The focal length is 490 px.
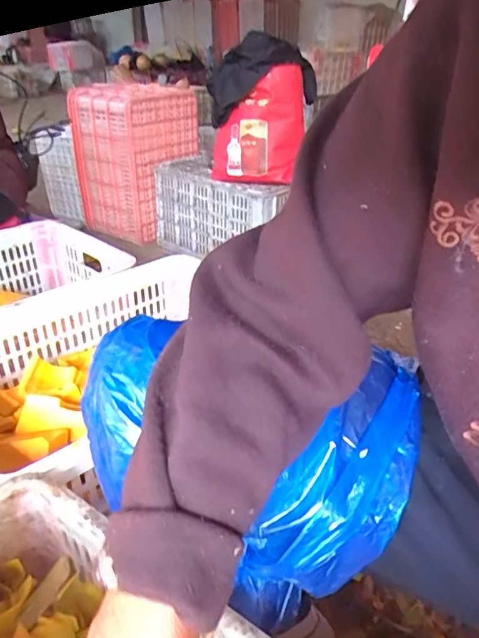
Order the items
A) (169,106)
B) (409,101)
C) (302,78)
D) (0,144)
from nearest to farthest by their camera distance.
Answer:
(409,101), (0,144), (302,78), (169,106)

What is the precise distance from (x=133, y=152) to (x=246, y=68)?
46.6 centimetres

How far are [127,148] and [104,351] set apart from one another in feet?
4.378

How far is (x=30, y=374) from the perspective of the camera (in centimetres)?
73.1

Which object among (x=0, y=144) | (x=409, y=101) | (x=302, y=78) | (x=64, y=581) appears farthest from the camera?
(x=302, y=78)

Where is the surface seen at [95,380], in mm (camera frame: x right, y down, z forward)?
(-100, 43, 343)

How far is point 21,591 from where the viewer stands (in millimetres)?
472

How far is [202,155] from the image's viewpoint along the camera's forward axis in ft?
5.685

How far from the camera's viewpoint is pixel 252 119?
1265mm

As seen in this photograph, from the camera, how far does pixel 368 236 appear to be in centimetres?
24.8

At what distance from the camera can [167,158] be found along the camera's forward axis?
5.329 feet

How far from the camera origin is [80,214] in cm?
187.7

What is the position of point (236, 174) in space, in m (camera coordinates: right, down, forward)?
(-0.010, -0.412, 1.408)

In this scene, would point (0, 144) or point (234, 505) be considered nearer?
point (234, 505)

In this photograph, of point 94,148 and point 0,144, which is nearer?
point 0,144

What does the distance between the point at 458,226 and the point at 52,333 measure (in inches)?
28.83

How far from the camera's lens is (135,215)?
1664mm

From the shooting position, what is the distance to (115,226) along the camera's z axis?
1.747 metres

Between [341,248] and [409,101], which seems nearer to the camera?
[409,101]

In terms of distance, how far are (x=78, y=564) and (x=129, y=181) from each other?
1306mm

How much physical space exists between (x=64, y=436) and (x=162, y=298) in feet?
1.311

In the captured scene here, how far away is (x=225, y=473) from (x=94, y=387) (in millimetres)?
129

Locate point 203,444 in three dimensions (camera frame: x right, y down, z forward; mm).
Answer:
(-19, 66, 257)
